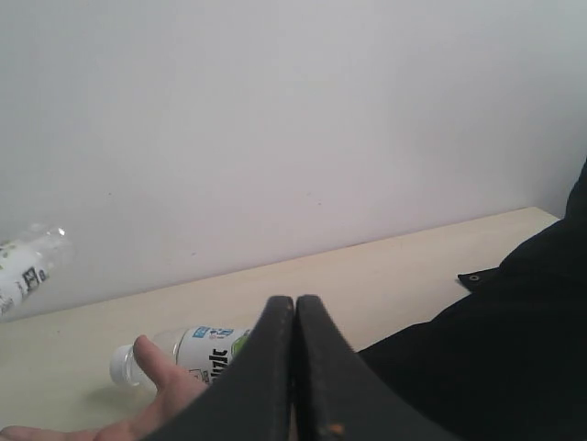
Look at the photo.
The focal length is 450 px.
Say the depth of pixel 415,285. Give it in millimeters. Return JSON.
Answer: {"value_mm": 575}
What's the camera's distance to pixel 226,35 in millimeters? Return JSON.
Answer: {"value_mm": 566}
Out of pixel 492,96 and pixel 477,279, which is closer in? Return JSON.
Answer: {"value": "pixel 477,279"}
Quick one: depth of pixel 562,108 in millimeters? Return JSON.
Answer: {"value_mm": 666}
